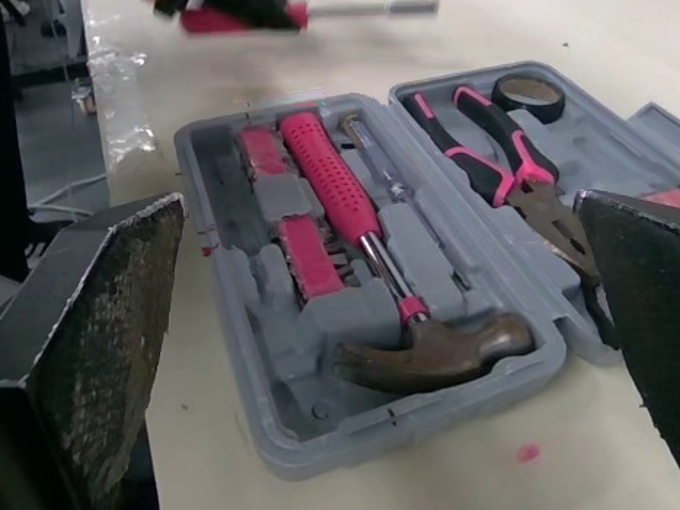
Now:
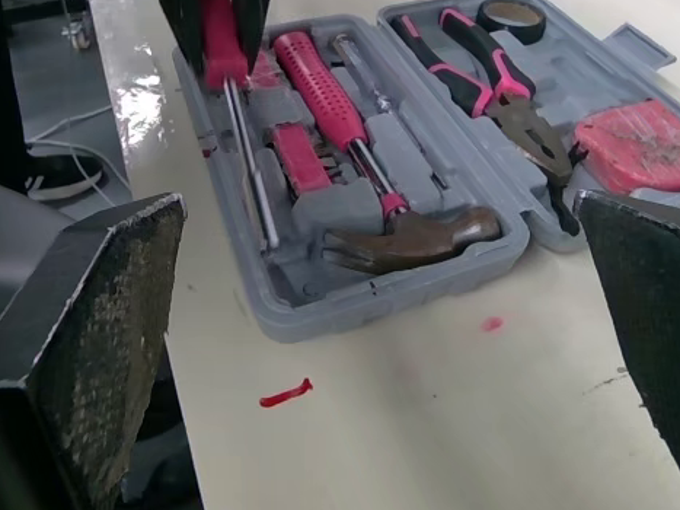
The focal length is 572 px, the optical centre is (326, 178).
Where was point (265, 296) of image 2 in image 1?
[269, 427]
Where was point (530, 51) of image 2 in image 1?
[551, 132]
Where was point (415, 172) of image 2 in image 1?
[435, 271]
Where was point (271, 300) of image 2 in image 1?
[276, 432]
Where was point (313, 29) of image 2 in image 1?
[322, 110]
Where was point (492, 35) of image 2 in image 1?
[510, 115]
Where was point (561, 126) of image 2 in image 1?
hidden
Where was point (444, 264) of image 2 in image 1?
[472, 385]
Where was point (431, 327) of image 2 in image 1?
[459, 457]
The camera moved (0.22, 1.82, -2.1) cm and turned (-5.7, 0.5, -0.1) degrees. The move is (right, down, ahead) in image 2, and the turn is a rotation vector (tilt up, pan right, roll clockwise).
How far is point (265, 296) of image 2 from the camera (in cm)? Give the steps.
In image 1: (269, 427)
Lens distortion: small
Corrected for the turn = (269, 427) rotated by (5.7, -0.5, 0.1) degrees = (266, 362)
Parallax in y = 362 - 296 = 66 px
Pixels from centre = 362 - 178 = 184 px
Depth = (focal length * move down - pixels from centre * move ahead) / parallax = (572 * 1.82 - 184 * (-2.1)) / 66 = (1041.04 - (-386.4)) / 66 = 1427.44 / 66 = 21.6 cm
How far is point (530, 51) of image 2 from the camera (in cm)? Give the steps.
In image 1: (551, 132)
Lens distortion: small
Corrected for the turn = (551, 132) rotated by (5.7, -0.5, 0.1) degrees = (548, 75)
Parallax in y = 75 - 51 = 24 px
Pixels from centre = 75 - 178 = -103 px
Depth = (focal length * move down - pixels from centre * move ahead) / parallax = (572 * 1.82 - (-103) * (-2.1)) / 24 = (1041.04 - 216.3) / 24 = 824.74 / 24 = 34.4 cm
